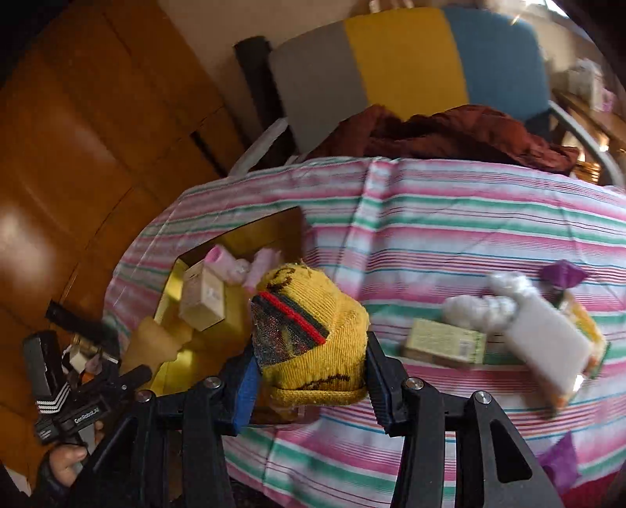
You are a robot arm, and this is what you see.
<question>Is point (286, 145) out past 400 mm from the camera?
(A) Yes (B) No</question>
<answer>A</answer>
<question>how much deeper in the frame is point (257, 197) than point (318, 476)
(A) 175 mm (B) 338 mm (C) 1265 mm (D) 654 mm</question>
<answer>B</answer>
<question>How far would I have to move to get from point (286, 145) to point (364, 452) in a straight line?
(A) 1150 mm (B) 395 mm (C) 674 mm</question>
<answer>A</answer>
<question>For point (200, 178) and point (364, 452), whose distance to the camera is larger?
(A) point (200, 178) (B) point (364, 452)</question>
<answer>A</answer>
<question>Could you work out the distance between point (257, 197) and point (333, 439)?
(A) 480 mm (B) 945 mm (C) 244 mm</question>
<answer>A</answer>
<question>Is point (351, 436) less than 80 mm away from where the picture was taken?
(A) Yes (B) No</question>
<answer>B</answer>
